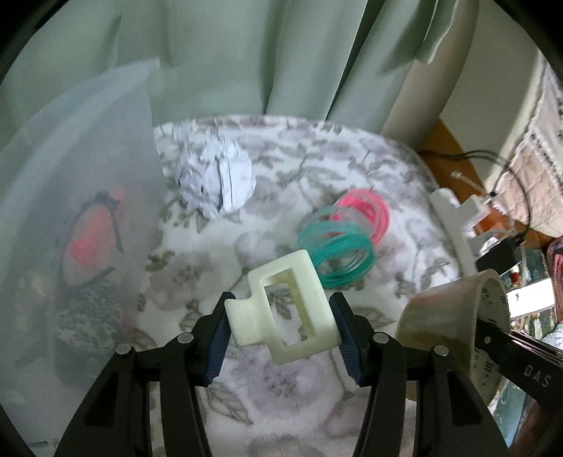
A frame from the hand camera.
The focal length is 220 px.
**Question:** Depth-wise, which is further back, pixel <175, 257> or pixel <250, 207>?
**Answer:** pixel <250, 207>

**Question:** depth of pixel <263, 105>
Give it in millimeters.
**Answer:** 267

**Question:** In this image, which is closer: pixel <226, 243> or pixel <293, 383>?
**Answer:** pixel <293, 383>

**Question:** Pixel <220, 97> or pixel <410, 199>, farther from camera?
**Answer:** pixel <410, 199>

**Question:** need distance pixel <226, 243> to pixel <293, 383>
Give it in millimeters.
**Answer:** 150

